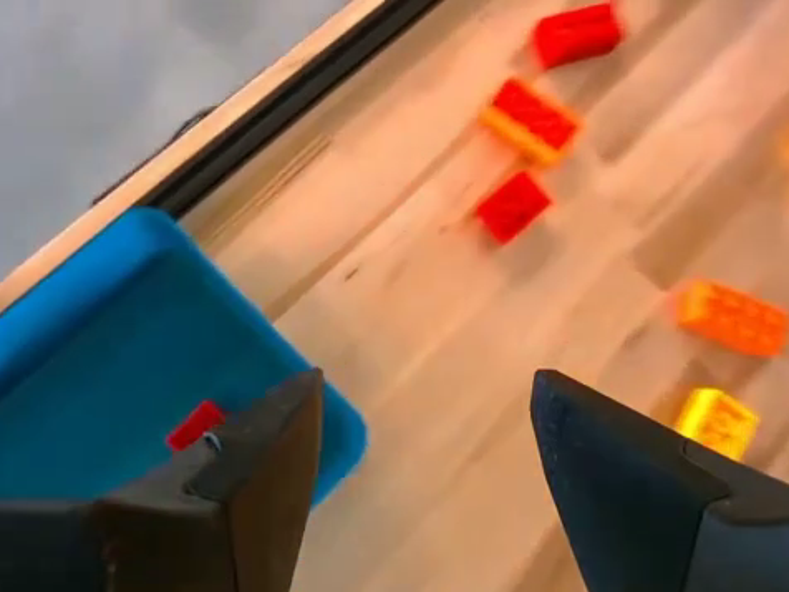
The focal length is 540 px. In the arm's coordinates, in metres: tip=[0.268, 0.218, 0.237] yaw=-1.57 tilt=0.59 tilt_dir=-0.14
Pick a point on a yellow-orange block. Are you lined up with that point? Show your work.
Yellow-orange block: at (718, 423)
Going straight down, the gripper lands at: (371, 419)
Gap right in the image ~ 0.229 m
Gap up in the image ~ -0.004 m
Image right, in the arm's axes = (cos(yaw), sin(yaw)) = (cos(-1.57), sin(-1.57)) = (0.001, -1.000)
Image up, in the arm's axes = (-sin(yaw), cos(yaw)) = (1.000, 0.001)
Move = gap right * image right + gap up * image up = 0.229 * (0.001, -1.000) + (-0.004) * (1.000, 0.001) = (-0.004, -0.229) m
Goal = tip + move = (0.268, 0.218) + (-0.004, -0.229) = (0.264, -0.011) m
Length of the move = sqrt((-0.004)**2 + (-0.229)**2) = 0.229 m
Lined up (within 0.02 m)? 0.229 >= 0.02, so no
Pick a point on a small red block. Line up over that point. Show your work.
Small red block: at (519, 199)
Going straight down, the gripper lands at: (371, 419)
Gap right in the image ~ 0.100 m
Gap up in the image ~ 0.146 m
Image right, in the arm's axes = (cos(yaw), sin(yaw)) = (cos(-1.57), sin(-1.57)) = (0.001, -1.000)
Image up, in the arm's axes = (-sin(yaw), cos(yaw)) = (1.000, 0.001)
Move = gap right * image right + gap up * image up = 0.100 * (0.001, -1.000) + 0.146 * (1.000, 0.001) = (0.146, -0.100) m
Goal = tip + move = (0.268, 0.218) + (0.146, -0.100) = (0.414, 0.118) m
Length of the move = sqrt(0.146**2 + (-0.100)**2) = 0.177 m
Lined up already (within 0.02 m)? 0.177 >= 0.02, so no
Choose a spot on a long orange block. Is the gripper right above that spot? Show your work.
Long orange block: at (736, 320)
Going straight down, the gripper lands at: (371, 419)
Gap right in the image ~ 0.249 m
Gap up in the image ~ 0.064 m
Image right, in the arm's axes = (cos(yaw), sin(yaw)) = (cos(-1.57), sin(-1.57)) = (0.001, -1.000)
Image up, in the arm's axes = (-sin(yaw), cos(yaw)) = (1.000, 0.001)
Move = gap right * image right + gap up * image up = 0.249 * (0.001, -1.000) + 0.064 * (1.000, 0.001) = (0.064, -0.249) m
Goal = tip + move = (0.268, 0.218) + (0.064, -0.249) = (0.332, -0.031) m
Length of the move = sqrt(0.064**2 + (-0.249)**2) = 0.257 m
Lined up (within 0.02 m)? 0.257 >= 0.02, so no
